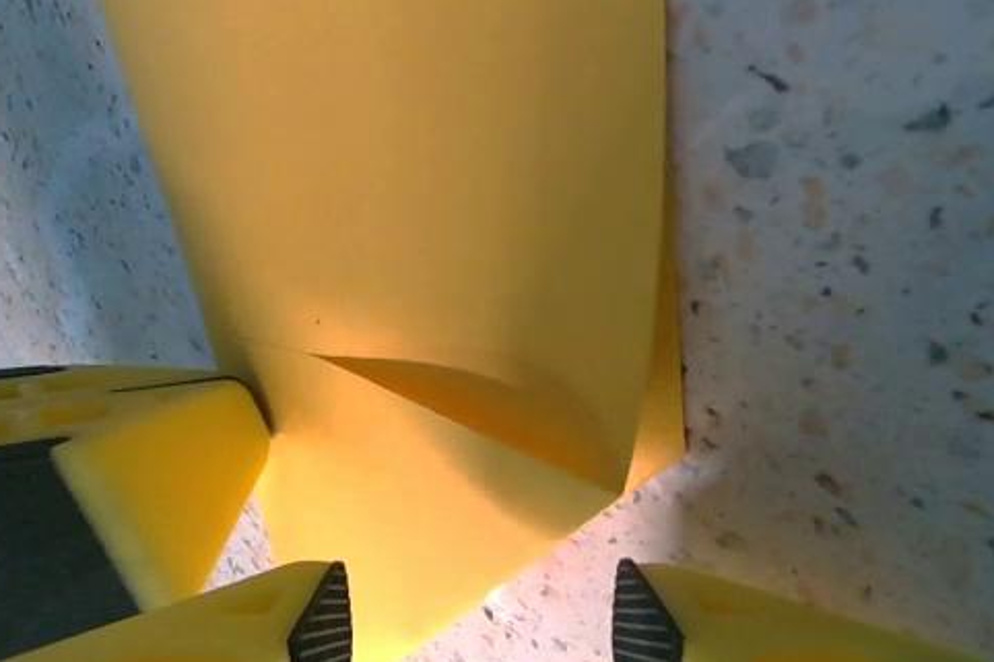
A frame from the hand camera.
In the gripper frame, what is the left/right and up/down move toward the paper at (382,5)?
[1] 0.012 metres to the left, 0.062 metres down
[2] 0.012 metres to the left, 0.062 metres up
2
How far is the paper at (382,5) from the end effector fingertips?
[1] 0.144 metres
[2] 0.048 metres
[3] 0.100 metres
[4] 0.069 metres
4
